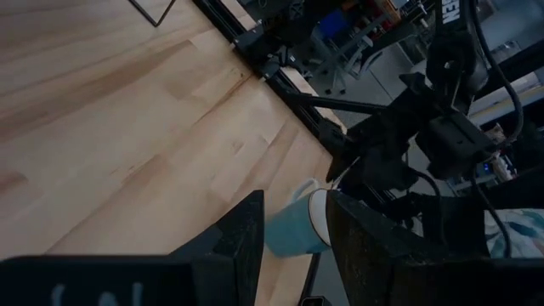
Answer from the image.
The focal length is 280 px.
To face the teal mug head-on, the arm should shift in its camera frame down.
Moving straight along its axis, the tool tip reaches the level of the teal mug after 10 inches.
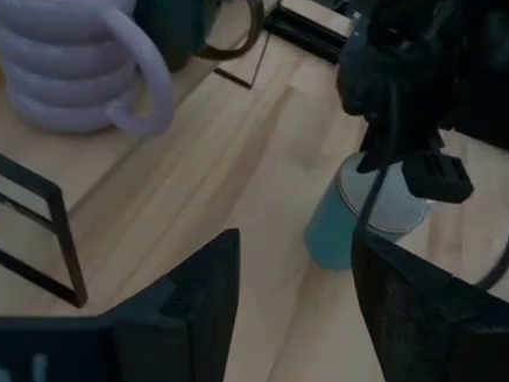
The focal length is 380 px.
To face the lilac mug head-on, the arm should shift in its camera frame up.
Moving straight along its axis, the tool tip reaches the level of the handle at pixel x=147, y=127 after 6 inches.
